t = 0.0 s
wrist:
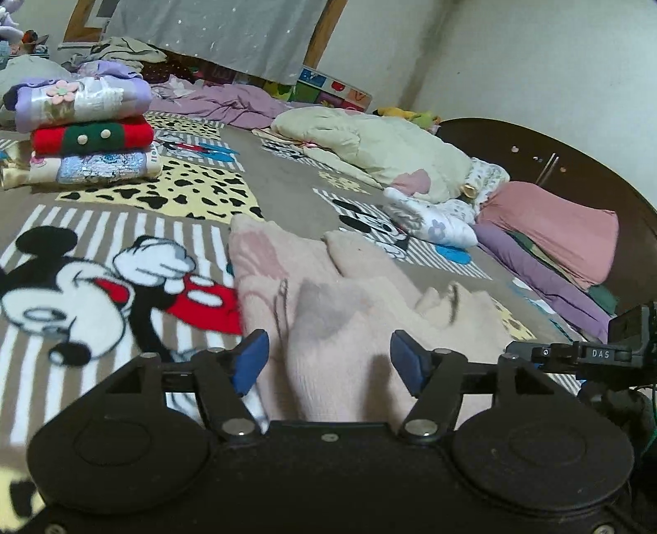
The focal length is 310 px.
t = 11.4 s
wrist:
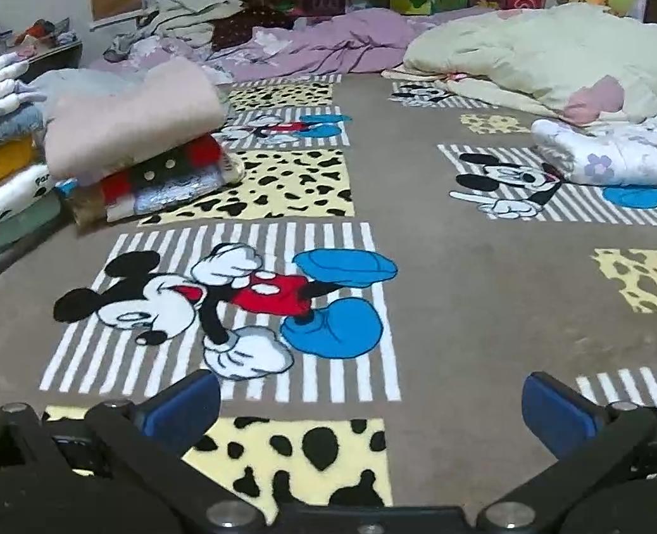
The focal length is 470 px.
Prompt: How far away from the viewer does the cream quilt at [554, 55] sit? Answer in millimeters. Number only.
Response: 966

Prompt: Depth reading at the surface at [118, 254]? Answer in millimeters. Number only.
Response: 559

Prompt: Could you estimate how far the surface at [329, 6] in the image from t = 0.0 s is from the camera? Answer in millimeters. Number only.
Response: 1324

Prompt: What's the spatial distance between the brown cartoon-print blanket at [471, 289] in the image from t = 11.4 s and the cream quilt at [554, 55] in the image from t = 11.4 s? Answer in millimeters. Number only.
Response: 831

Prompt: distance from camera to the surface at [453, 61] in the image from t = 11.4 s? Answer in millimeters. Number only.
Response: 1186

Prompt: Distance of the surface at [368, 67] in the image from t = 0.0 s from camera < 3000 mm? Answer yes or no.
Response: yes

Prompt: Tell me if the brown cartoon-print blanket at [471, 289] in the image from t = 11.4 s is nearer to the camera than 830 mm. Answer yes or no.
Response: yes

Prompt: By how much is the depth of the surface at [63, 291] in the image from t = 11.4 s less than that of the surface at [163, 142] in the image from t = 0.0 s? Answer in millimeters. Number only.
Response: 115

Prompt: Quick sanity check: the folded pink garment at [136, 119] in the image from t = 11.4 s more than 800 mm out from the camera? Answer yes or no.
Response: no

